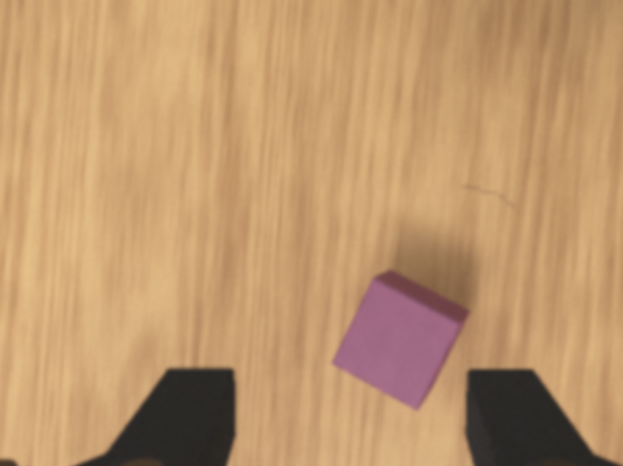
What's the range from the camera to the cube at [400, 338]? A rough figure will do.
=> 20 centimetres
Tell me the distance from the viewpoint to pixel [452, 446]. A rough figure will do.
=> 22 centimetres
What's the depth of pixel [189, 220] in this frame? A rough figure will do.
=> 24 centimetres
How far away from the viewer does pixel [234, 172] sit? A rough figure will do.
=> 23 centimetres
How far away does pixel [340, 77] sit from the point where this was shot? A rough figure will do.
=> 22 centimetres
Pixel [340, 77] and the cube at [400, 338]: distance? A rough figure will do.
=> 7 centimetres
